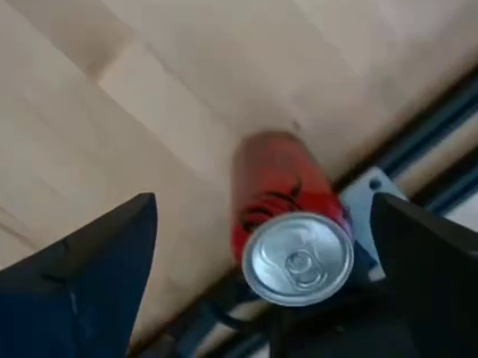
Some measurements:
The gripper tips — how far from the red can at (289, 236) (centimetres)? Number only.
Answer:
6.3
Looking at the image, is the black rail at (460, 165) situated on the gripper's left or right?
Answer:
right
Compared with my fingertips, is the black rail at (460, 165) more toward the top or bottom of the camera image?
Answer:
top
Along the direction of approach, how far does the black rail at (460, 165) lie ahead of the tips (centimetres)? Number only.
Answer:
16.6
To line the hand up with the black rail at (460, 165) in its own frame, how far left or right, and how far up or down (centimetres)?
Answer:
16.6 right and 5.3 down
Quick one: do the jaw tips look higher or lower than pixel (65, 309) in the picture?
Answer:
higher
